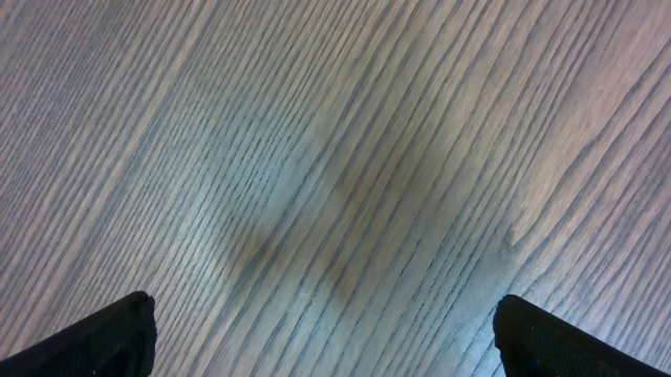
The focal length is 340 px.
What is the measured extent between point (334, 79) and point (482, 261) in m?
0.131

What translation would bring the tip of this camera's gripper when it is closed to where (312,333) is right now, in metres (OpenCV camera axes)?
(-0.011, 0.047, 0.095)

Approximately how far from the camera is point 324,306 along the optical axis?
189mm

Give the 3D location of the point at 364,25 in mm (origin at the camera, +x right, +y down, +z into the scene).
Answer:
(18, -89, 187)

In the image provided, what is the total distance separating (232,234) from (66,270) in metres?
0.095

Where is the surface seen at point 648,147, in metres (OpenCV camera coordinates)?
(0.178, -0.023, 0.190)

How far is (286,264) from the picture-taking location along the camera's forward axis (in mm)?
189

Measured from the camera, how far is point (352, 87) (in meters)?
0.188

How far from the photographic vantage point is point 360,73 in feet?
0.615

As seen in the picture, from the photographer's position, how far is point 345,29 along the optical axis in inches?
7.37

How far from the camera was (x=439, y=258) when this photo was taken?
190 millimetres

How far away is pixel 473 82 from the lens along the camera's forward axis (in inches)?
7.41

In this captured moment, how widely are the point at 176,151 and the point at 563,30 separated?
226mm

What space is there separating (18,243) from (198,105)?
126mm

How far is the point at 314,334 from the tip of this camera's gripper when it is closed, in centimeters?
10.6

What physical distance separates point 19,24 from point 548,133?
298 mm

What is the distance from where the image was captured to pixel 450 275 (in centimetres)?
19.0

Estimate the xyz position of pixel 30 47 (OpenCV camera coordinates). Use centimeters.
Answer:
(-16.5, -7.7, 18.5)

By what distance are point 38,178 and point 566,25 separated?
1.004 feet

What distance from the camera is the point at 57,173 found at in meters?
0.186

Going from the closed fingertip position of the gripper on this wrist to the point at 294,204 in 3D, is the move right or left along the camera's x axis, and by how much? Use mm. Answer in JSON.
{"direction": "left", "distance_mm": 21}

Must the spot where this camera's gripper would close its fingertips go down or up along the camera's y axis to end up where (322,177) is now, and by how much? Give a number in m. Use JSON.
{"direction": "up", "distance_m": 0.040}
